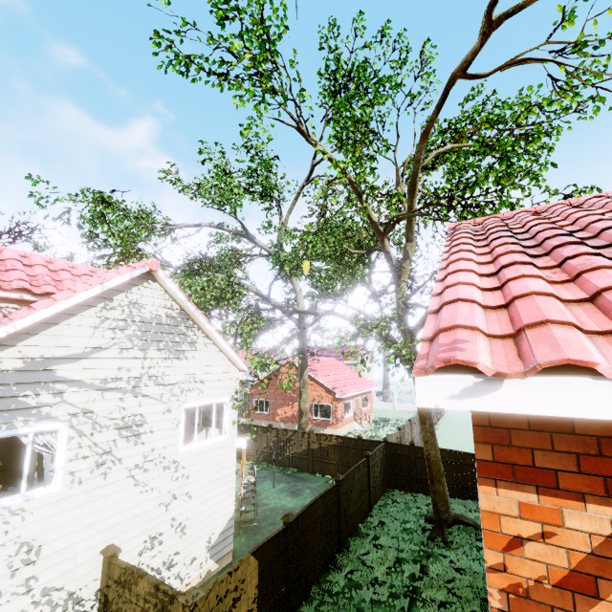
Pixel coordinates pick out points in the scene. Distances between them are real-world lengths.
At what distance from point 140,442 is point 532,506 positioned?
346 inches

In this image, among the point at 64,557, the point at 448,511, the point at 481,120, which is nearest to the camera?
the point at 64,557

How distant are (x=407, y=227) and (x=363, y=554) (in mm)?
12318

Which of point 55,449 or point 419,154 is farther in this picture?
point 419,154

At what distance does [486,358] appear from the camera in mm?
1979

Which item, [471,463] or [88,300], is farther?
[471,463]

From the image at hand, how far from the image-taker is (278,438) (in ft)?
66.2

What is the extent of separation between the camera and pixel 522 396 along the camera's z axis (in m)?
1.82

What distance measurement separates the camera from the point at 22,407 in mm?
6180

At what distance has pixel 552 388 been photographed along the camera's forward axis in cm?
175

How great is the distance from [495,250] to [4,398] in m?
9.01

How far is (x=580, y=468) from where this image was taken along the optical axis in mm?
2100

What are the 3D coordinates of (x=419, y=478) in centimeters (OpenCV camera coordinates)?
(582, 886, 1571)

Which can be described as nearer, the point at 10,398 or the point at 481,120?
the point at 10,398

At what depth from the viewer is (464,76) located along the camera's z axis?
26.9 feet

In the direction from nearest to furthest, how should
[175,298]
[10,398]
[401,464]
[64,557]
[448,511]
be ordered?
[10,398]
[64,557]
[175,298]
[448,511]
[401,464]

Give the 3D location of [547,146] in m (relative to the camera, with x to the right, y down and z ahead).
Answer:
(8.98, -5.92, 11.38)

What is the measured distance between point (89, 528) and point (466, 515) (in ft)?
45.9

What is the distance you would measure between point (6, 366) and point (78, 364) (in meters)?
1.26

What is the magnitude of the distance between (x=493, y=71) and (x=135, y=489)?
13.9 meters

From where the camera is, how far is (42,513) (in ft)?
20.7

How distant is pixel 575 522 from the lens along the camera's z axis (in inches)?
81.7

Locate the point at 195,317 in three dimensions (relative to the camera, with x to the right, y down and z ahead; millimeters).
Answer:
(-3581, 388, 9922)
